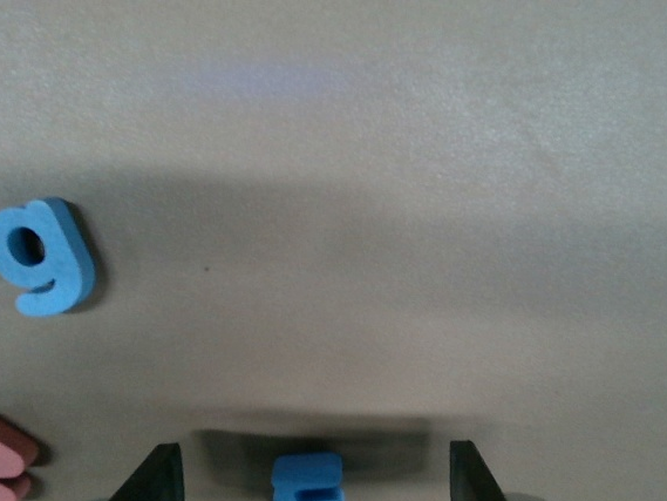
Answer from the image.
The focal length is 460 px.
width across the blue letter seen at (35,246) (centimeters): 2.5
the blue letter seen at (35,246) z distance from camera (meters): 0.137
